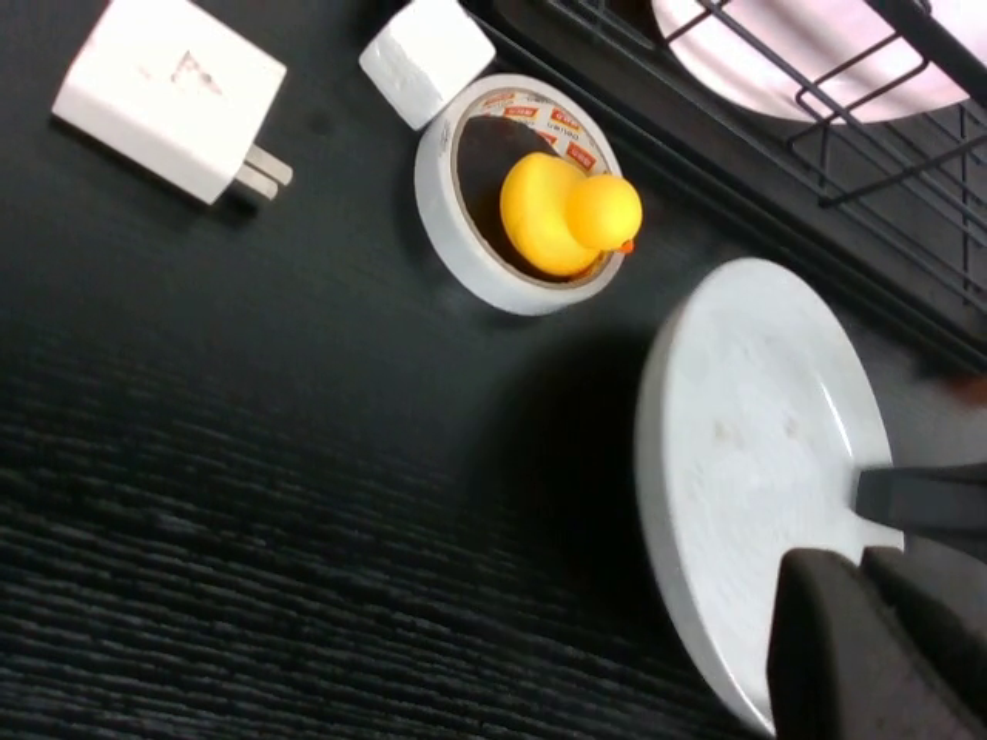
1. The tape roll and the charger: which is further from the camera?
The tape roll
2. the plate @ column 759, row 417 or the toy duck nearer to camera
The toy duck
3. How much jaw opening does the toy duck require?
5.4cm
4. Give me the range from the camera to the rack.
52.8cm
